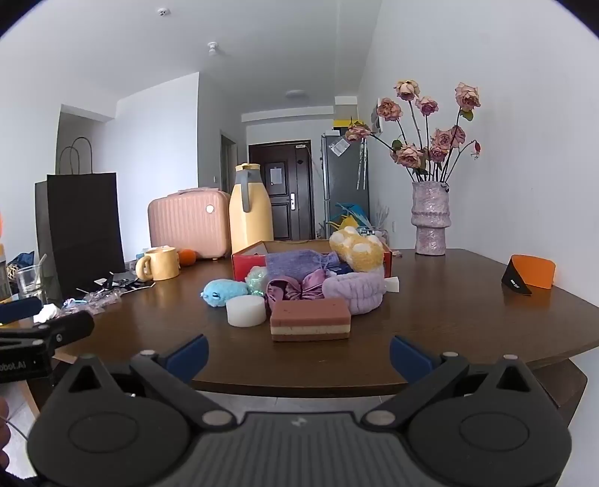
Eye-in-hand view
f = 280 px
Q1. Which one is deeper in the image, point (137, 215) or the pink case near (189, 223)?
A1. point (137, 215)

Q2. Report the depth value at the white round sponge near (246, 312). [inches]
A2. 15.4

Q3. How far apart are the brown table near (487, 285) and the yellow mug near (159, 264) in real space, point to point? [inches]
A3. 31.5

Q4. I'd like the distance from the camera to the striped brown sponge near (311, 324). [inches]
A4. 13.3

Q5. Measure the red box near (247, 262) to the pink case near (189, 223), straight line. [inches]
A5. 17.3

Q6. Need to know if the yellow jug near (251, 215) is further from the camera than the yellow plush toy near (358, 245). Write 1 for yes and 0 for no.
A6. 1

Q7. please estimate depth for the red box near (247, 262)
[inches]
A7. 22.8

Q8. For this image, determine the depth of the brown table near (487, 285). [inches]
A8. 19.8

